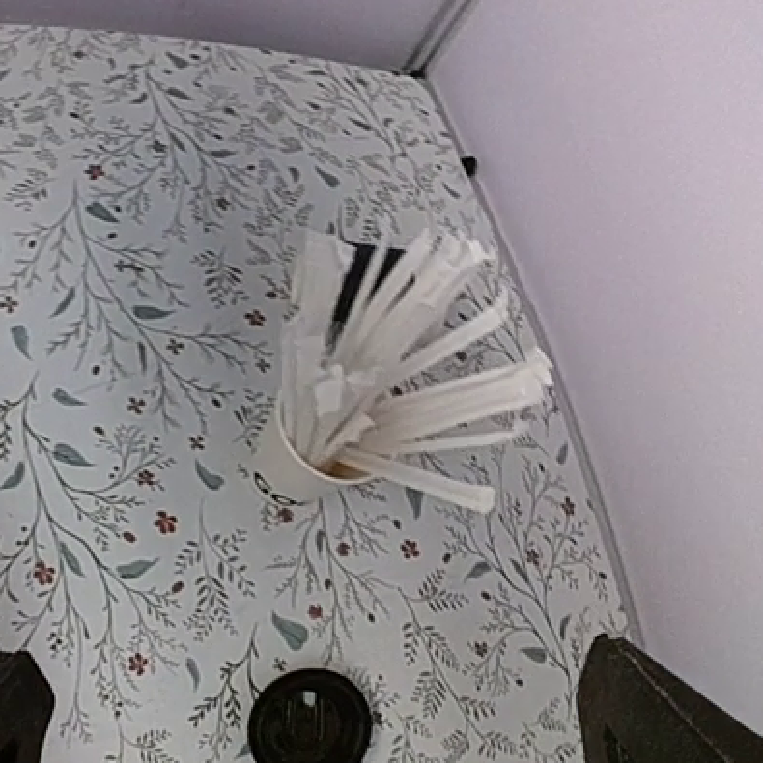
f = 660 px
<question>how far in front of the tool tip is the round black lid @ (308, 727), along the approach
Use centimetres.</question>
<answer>20.3</answer>
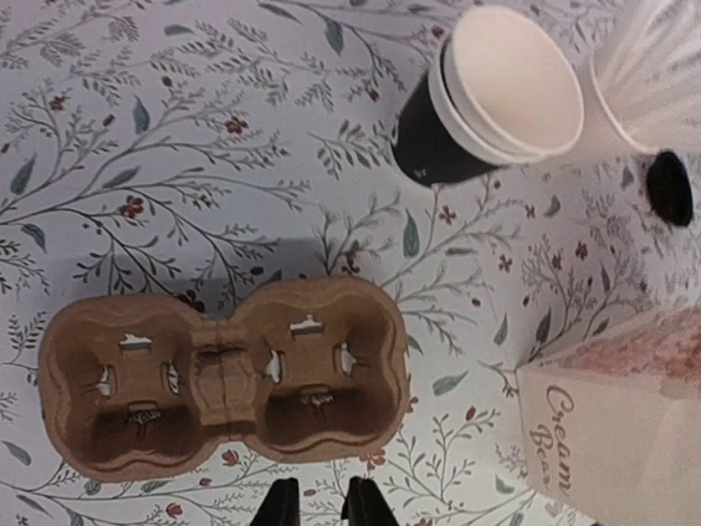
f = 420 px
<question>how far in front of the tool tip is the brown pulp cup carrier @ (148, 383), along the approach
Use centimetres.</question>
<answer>13.4</answer>
